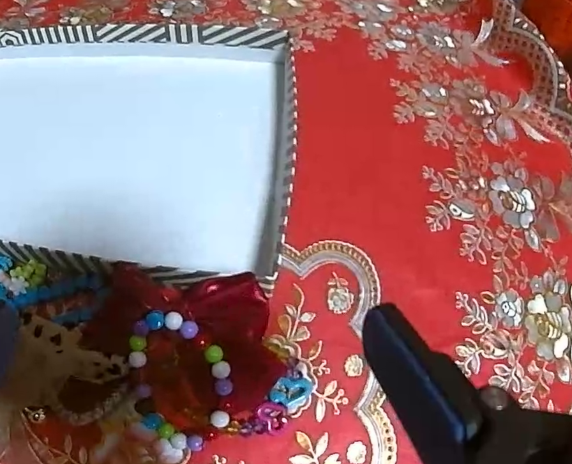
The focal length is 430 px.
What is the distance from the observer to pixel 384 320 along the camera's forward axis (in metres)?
0.105

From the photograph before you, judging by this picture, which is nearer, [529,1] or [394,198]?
[394,198]

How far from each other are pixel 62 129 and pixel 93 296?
0.505ft

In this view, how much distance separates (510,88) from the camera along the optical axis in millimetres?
385

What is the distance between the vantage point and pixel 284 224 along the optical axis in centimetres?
23.8

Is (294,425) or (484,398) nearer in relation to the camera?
(484,398)

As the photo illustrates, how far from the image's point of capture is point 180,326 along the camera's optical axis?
8.29 inches

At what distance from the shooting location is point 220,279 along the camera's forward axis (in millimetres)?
219

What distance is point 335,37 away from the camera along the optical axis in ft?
1.308

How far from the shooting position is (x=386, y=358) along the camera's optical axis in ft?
0.334

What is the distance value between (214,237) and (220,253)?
0.040ft

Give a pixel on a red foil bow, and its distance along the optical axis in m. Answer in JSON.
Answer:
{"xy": [199, 301], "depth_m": 0.219}

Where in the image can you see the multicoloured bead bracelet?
(207, 377)

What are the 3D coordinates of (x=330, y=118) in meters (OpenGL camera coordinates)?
(0.038, 0.090, -0.338)

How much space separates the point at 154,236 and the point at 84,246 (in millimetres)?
48

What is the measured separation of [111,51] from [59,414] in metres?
0.318

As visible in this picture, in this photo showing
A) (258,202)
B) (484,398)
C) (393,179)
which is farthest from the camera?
(393,179)

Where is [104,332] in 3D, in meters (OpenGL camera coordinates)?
(-0.098, -0.058, -0.218)

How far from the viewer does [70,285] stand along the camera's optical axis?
238mm
